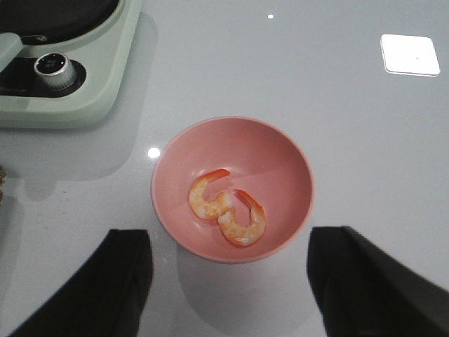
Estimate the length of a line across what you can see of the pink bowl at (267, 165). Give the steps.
Physical size ~ 13.3 cm
Edges: (151, 189), (312, 189)
Size in pixels = 312 - 151 = 161 px
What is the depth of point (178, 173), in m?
0.320
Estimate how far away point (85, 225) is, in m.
0.331
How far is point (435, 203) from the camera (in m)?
0.340
